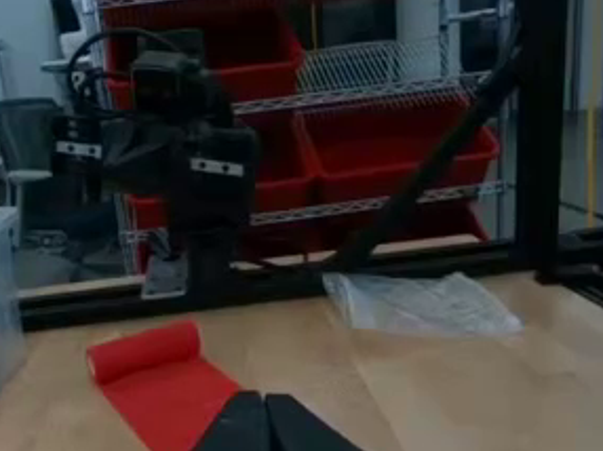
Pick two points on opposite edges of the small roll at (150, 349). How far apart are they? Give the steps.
True size ≈ 10.5 cm
Edge pixels: (89, 368), (200, 335)
Size in the image = √((200 − 89)² + (368 − 335)²) = 116 px
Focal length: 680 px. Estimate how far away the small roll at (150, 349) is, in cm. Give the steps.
Depth = focal length × true size ÷ size in the image = 680 × 10.5 ÷ 116 = 61.6 cm
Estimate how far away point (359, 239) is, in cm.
75.7
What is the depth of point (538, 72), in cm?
68.6
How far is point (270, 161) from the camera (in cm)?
219.2
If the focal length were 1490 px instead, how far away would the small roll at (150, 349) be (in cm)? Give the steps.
Depth = focal length × true size ÷ size in the image = 1490 × 10.5 ÷ 116 = 134.9 cm
